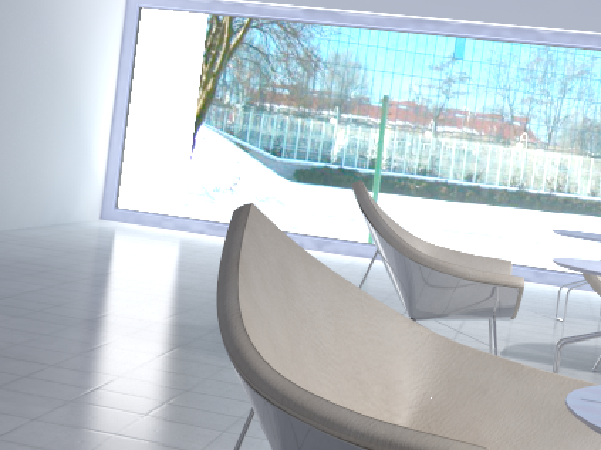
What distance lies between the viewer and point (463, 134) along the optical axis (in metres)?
12.0

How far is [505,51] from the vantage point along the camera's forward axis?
1188cm

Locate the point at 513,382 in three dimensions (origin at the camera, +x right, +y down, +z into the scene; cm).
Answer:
(45, 34, 279)

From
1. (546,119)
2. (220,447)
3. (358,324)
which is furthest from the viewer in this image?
(546,119)

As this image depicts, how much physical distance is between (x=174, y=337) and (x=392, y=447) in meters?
3.45

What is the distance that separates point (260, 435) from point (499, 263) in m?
2.34

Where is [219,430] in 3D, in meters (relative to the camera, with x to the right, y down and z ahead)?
(-0.25, 0.62, 3.84)

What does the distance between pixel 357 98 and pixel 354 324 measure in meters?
9.50

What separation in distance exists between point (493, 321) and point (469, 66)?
695cm

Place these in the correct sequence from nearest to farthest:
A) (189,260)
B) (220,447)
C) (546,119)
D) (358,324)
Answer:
(358,324) → (220,447) → (189,260) → (546,119)

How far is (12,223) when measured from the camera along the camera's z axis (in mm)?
9033

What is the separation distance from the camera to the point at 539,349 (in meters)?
6.55

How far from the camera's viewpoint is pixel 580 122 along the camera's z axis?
11791 millimetres

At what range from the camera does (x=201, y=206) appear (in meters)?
12.5

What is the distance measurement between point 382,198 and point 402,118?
776 millimetres

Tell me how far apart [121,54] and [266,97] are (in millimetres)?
1916

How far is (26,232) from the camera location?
29.4ft

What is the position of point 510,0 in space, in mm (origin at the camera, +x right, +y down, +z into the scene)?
(1642, -1771, 10106)

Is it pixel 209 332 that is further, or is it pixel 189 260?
pixel 189 260

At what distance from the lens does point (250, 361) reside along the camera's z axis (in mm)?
2201

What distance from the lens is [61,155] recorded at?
9822 mm

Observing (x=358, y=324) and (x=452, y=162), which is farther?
(x=452, y=162)

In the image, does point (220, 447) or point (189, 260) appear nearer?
point (220, 447)
